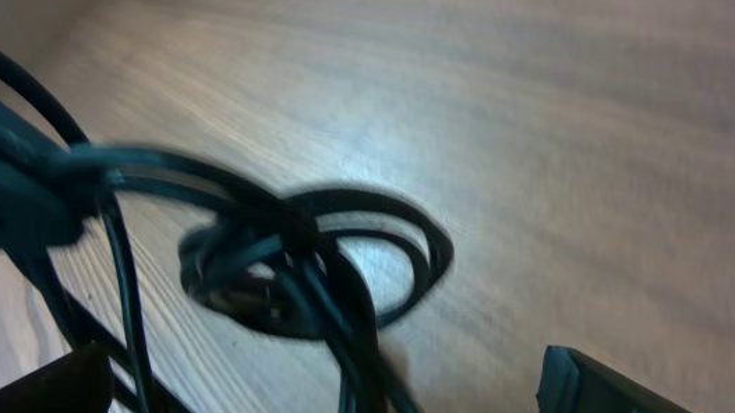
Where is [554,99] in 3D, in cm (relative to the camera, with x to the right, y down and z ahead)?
(12.2, -7.0, 30.5)

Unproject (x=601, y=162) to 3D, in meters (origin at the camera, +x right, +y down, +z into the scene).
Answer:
(0.136, -0.026, 0.273)

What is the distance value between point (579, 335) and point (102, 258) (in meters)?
0.387

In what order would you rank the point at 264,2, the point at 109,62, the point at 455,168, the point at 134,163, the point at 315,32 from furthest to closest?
the point at 109,62 → the point at 264,2 → the point at 315,32 → the point at 455,168 → the point at 134,163

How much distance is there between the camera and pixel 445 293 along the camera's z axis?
0.270 m

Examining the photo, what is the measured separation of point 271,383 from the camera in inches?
11.12

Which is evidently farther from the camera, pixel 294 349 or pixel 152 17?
pixel 152 17

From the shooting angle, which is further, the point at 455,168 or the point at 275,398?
the point at 455,168

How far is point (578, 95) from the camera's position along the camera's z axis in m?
0.299

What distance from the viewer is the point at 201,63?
0.491m

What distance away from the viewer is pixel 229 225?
0.344ft

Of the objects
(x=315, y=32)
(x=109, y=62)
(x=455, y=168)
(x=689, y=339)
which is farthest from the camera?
(x=109, y=62)

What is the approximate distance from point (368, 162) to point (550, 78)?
0.444 feet

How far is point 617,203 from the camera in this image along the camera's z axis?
25.9 centimetres

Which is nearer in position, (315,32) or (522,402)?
(522,402)

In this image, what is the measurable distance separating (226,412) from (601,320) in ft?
0.741

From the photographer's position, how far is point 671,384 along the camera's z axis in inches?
8.40

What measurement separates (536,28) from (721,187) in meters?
0.163

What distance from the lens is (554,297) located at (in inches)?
9.76

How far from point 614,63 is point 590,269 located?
0.142 metres

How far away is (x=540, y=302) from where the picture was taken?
0.249m

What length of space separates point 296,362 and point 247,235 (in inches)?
7.88

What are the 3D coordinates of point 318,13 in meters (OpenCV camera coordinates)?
(-0.050, -0.195, 0.450)
